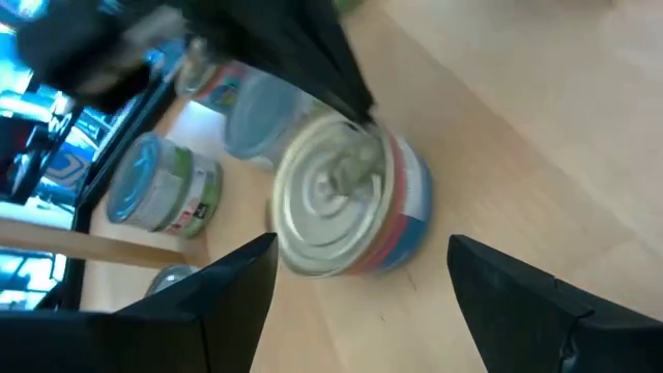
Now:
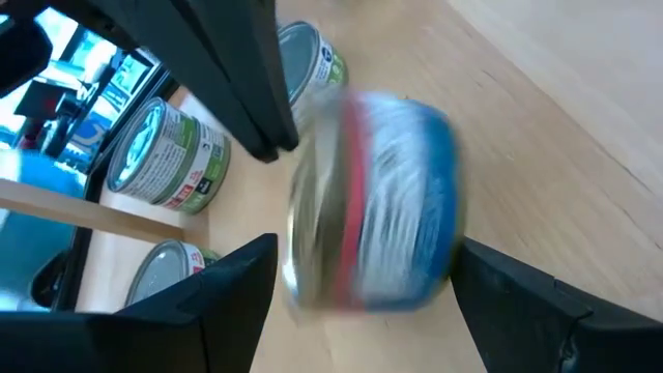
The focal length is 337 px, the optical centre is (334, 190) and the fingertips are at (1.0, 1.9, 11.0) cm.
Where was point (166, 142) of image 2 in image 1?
[163, 174]
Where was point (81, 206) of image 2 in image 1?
[73, 238]
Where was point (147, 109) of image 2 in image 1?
[139, 143]
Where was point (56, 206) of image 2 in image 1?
[46, 239]
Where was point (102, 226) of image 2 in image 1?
[96, 255]
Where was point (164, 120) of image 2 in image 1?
[159, 154]
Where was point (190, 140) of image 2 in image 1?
[185, 170]
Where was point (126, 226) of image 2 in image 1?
[123, 254]
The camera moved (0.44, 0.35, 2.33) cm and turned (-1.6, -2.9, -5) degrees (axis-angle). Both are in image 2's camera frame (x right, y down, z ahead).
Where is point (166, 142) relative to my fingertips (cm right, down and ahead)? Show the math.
Same point in image 1: (163, 174)
Lens distortion: small
Without the rotation = (163, 174) rotated by (1.6, 2.9, 5) degrees = (186, 151)
Parallax in x = 186 - 166 = 20 px
Pixels from centre = 186 - 334 = -148 px
Depth = (focal length * move right - pixels from centre * move ahead) / parallax = (337 * 0.44 - (-148) * 2.33) / 20 = (148.28 - (-344.84)) / 20 = 493.12 / 20 = 24.7 cm
Right of the camera = (x - centre x) * depth / focal length = (166 - 334) * 24.7 / 337 = -12.3 cm
Down from the camera = (y - centre y) * depth / focal length = (142 - 190) * 24.7 / 337 = -3.5 cm
From the fingertips = (right, down, depth) - fingertips = (-12.3, -3.5, 24.7) - (1.0, 1.9, 11.0) = (-13.3, -5.4, 13.7) cm
Is that point where the fingertips would close? no
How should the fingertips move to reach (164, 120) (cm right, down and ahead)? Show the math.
Same point in image 1: (159, 154)
Lens distortion: small
Without the rotation = (159, 154) rotated by (1.6, 2.9, 5) degrees = (184, 131)
Parallax in x = 184 - 164 = 20 px
Pixels from centre = 184 - 334 = -150 px
Depth = (focal length * move right - pixels from centre * move ahead) / parallax = (337 * 0.44 - (-150) * 2.33) / 20 = (148.28 - (-349.5)) / 20 = 497.78 / 20 = 24.9 cm
Right of the camera = (x - centre x) * depth / focal length = (164 - 334) * 24.9 / 337 = -12.6 cm
Down from the camera = (y - centre y) * depth / focal length = (120 - 190) * 24.9 / 337 = -5.2 cm
From the fingertips = (right, down, depth) - fingertips = (-12.6, -5.2, 24.9) - (1.0, 1.9, 11.0) = (-13.6, -7.1, 13.9) cm
Is that point where the fingertips would close? no
